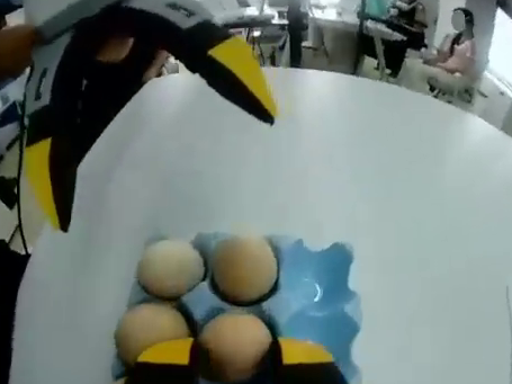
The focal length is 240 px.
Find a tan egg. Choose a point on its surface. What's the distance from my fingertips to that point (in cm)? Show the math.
Where the fingertips would meet: pixel (255, 325), depth ≈ 12.8 cm
Tan egg: pixel (171, 267), depth ≈ 13.8 cm
Ahead = object depth - fingertip depth = 13.8 - 12.8 = 1.0 cm
Right of the fingertips ≈ -5.0 cm
Down from the fingertips ≈ -3.2 cm
Total distance = sqrt(ahead^2 + right^2 + down^2) = sqrt(1.0^2 + (-5.0)^2 + (-3.2)^2) = 6.0 cm
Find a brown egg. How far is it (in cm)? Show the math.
Location: (244, 266)
Opposite edges: (244, 237), (244, 303)
Size in pixels = 303 - 237 = 66 px
Physical size ≈ 3.9 cm
Distance = focal length * physical size / size in pixels = 240 * 3.9 / 66 = 14.2 cm
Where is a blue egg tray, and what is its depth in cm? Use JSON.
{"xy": [312, 305], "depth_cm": 13.8}
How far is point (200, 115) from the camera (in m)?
0.31
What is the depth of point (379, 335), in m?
0.14
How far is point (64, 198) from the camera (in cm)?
9.9
